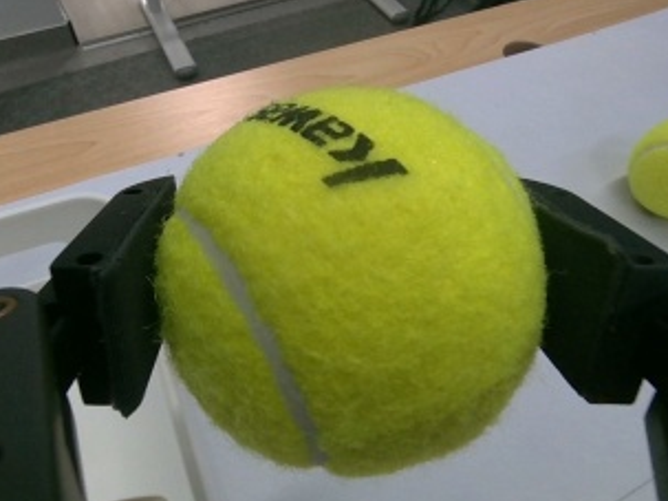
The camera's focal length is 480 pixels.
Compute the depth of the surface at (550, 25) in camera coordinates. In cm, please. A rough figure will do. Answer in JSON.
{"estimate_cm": 51}
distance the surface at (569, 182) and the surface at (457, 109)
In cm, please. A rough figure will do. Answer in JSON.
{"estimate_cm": 10}
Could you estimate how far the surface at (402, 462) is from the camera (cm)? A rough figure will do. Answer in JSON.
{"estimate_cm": 8}
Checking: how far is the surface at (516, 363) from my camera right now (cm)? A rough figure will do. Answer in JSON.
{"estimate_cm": 8}
